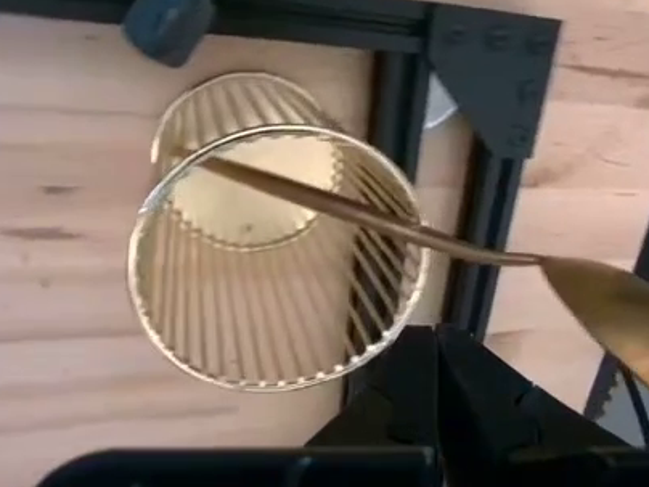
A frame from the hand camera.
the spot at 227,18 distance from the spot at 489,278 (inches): 6.9
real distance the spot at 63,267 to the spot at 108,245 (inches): 0.8
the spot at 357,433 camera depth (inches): 2.4
